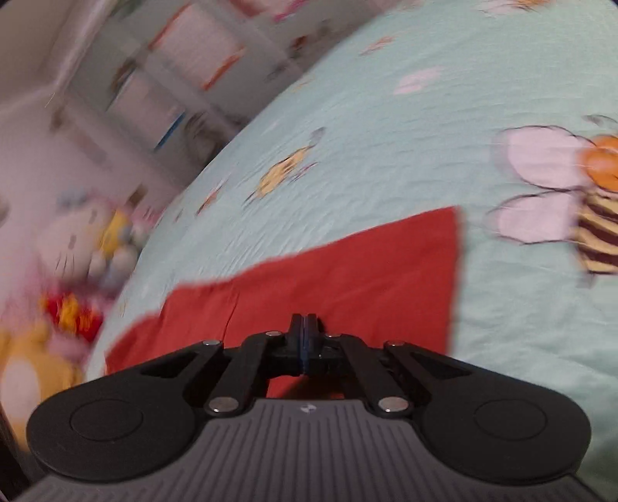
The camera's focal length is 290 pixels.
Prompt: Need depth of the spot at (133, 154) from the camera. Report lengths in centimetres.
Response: approximately 203 centimetres

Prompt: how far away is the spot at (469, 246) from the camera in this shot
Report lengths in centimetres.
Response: approximately 12 centimetres

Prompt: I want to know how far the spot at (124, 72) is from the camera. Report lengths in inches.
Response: approximately 62 inches

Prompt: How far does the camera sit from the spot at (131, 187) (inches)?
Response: approximately 75 inches

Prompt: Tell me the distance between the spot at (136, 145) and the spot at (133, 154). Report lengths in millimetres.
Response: approximately 94 millimetres

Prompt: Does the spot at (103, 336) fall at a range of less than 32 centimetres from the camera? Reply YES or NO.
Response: NO

